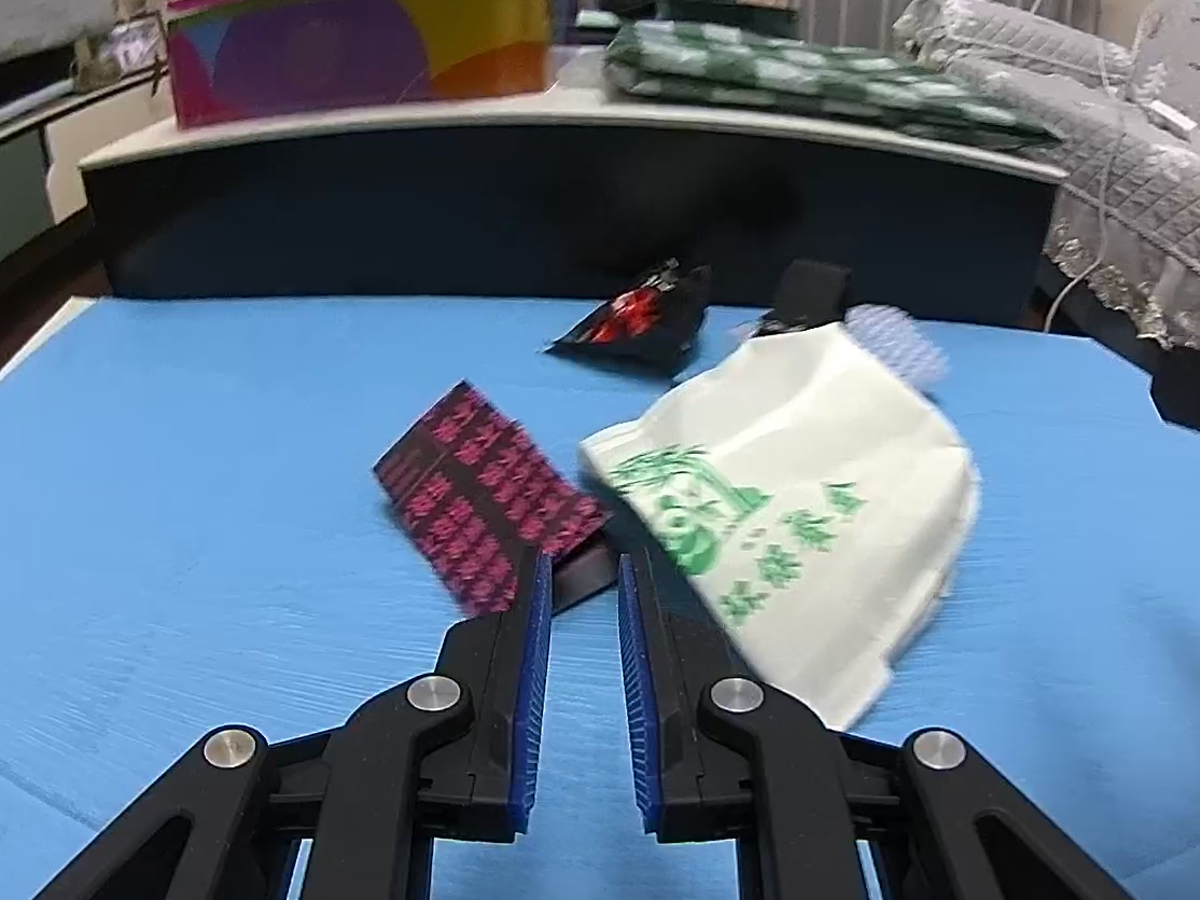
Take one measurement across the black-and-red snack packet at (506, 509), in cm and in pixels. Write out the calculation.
Physical size ≈ 4.9 cm
Edges: (438, 574), (551, 467)
Apparent size = √((551 − 438)² + (574 − 467)²) = 156 px
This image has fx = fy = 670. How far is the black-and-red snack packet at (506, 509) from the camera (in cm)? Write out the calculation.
Distance = focal length × physical size ÷ apparent size = 670 × 4.9 ÷ 156 = 21.0 cm
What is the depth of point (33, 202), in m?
0.946
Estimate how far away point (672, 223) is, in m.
0.317
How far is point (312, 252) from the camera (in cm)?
33.9
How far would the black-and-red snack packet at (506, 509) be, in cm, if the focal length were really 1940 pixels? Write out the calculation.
Distance = focal length × physical size ÷ apparent size = 1940 × 4.9 ÷ 156 = 60.9 cm
